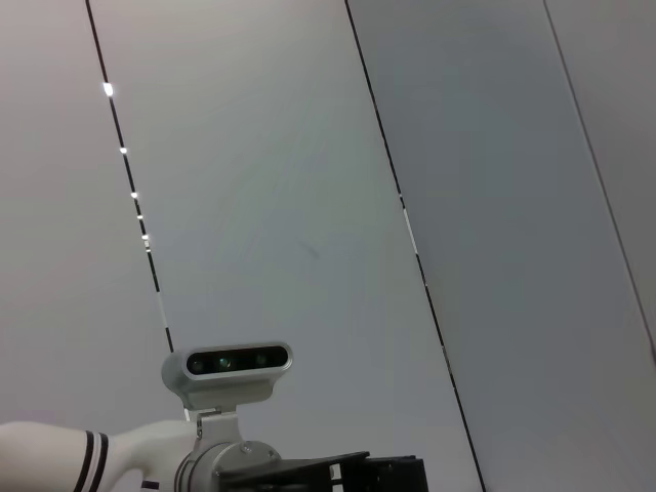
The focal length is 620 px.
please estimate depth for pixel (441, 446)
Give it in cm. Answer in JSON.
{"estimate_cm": 97.7}
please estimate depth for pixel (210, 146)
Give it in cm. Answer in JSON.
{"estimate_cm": 92.9}
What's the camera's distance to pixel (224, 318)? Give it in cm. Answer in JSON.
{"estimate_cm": 90.6}
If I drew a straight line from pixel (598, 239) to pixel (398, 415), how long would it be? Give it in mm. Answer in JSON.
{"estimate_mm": 450}
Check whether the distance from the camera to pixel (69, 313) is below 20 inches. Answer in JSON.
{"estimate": false}
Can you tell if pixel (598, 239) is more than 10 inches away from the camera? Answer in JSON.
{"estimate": true}
